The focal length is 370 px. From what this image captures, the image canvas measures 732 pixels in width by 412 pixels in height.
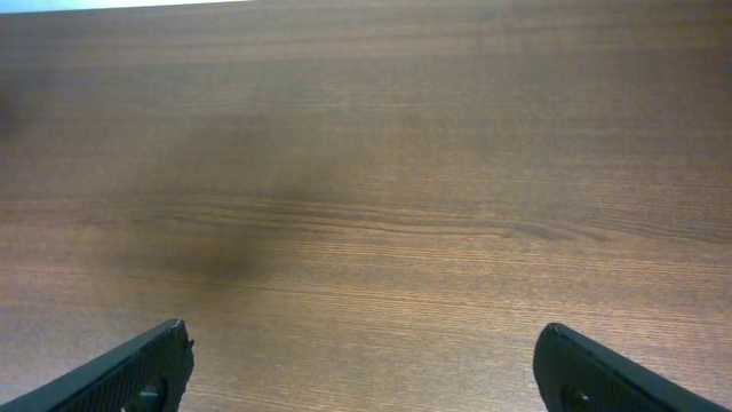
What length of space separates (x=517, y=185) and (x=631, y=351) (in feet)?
0.608

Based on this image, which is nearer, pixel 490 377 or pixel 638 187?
pixel 490 377

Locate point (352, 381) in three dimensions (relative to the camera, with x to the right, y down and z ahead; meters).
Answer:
(-0.009, 0.160, 0.335)

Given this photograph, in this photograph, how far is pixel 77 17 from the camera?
26.07 inches

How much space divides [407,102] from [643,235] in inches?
11.81

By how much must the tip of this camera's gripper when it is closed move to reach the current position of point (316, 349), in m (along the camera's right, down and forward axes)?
(-0.044, 0.103, 0.256)

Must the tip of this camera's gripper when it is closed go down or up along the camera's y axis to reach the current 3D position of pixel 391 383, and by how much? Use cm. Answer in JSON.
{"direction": "down", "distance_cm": 12.5}

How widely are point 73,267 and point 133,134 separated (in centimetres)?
19.2

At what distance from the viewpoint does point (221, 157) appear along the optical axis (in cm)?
47.4

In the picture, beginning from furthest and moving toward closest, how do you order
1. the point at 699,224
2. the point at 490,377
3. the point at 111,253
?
the point at 111,253 → the point at 699,224 → the point at 490,377

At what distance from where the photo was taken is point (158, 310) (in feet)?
1.266

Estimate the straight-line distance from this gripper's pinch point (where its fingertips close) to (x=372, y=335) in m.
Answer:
0.272

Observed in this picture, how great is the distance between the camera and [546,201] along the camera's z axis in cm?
39.7

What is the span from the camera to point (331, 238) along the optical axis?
0.404m

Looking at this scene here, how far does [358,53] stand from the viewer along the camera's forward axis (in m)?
0.539

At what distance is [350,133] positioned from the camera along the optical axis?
1.544 feet

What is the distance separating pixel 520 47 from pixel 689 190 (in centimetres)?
26.9

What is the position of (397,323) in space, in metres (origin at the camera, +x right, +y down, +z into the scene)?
(0.033, 0.113, 0.354)

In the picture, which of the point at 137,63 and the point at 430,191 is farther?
the point at 137,63

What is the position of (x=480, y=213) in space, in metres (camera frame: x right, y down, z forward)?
(0.127, 0.010, 0.399)

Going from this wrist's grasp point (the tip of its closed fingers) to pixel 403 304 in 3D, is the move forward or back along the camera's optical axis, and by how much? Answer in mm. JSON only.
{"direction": "forward", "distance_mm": 267}

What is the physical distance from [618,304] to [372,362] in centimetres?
23.3

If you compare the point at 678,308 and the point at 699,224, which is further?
the point at 699,224

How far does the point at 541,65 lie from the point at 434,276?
329 millimetres

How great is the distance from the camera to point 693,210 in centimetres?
37.5

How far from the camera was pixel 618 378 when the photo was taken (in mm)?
66

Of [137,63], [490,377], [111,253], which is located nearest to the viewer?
[490,377]
